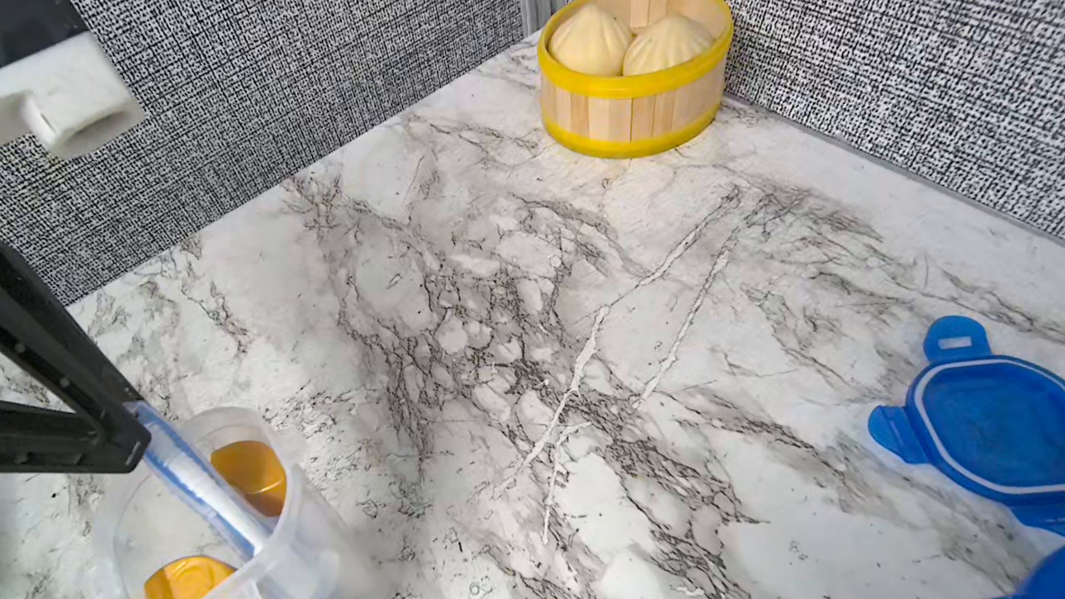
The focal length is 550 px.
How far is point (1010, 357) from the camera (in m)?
0.32
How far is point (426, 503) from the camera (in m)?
0.35
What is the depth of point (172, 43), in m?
0.52
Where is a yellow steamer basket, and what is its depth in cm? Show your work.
Location: (622, 114)
Edges: (540, 68), (724, 68)
Span in pixels = 724 − 540 = 184 px
Real span ≈ 15.3 cm
Distance = focal length × real span / span in pixels = 550 × 15.3 / 184 = 45.7 cm
